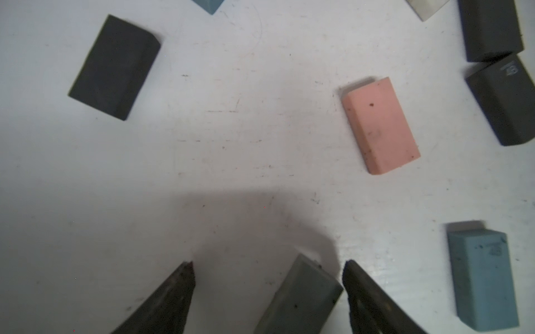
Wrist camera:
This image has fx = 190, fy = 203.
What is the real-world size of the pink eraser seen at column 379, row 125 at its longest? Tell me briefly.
It's about 4.3cm long.
